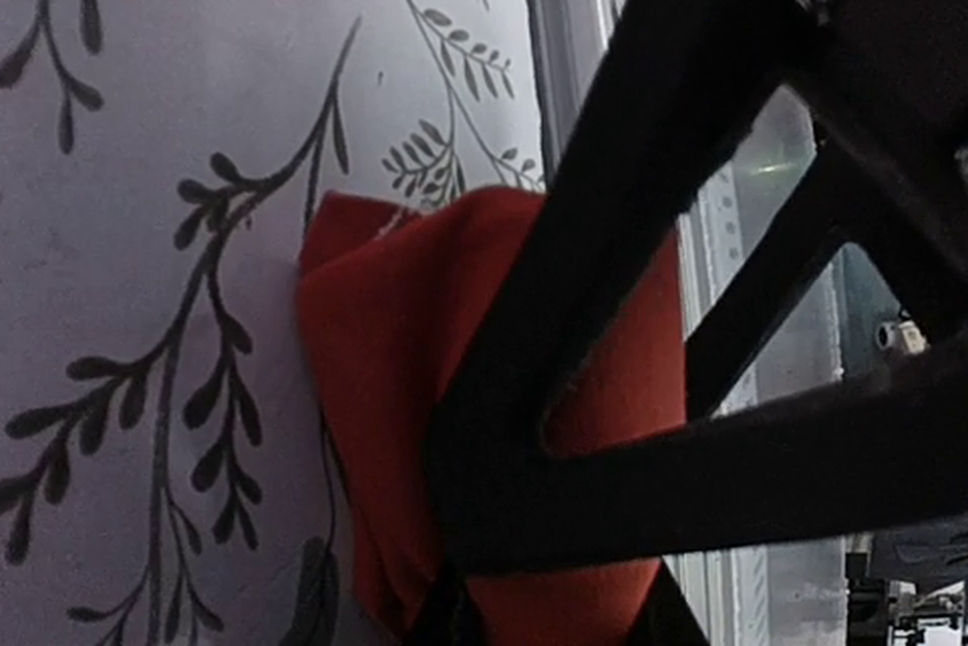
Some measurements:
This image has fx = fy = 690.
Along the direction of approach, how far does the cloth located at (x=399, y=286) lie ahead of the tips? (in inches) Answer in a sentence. Projected onto the approach axis, the distance from the fingertips to the cloth located at (x=399, y=286) comes to 0.4 in.
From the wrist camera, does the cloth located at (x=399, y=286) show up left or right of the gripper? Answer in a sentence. Horizontally, the cloth located at (x=399, y=286) is offset from the gripper to the left.
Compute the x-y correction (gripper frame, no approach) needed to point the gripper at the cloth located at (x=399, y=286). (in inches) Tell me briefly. Go 0.7 in to the left and 1.8 in up.
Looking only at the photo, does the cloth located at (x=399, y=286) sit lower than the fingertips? No.
